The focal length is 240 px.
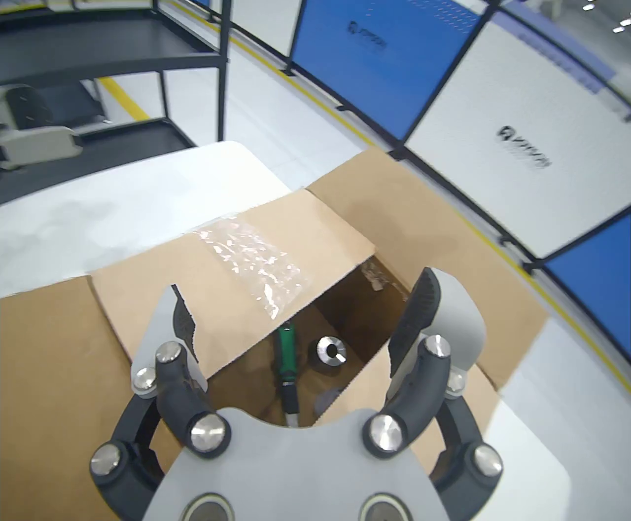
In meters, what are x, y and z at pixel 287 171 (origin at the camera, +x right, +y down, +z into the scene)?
(-0.138, -0.604, 1.593)

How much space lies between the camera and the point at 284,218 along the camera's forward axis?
26.4 cm

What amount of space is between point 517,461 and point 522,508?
6.6cm

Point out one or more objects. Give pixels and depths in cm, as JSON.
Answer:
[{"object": "brown cardboard box", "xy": [222, 236], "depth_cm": 23.0}]

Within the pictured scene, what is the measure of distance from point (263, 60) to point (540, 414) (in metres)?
3.741

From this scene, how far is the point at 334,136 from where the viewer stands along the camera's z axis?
2039 mm

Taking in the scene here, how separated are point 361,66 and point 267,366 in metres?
2.550

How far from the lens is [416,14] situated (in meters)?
1.536

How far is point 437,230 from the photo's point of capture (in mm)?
289

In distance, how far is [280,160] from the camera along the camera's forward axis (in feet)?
5.348

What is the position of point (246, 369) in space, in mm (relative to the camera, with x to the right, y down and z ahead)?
(-80, 143, 314)

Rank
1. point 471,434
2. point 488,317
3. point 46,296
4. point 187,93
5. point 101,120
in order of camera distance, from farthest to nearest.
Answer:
point 187,93 > point 101,120 > point 488,317 > point 46,296 > point 471,434

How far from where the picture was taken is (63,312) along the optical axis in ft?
0.513

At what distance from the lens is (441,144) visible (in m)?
1.904

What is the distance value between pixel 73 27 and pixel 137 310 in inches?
29.98

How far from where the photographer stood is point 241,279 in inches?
8.35

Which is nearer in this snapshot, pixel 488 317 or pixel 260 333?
pixel 260 333

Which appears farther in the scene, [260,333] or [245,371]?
[245,371]
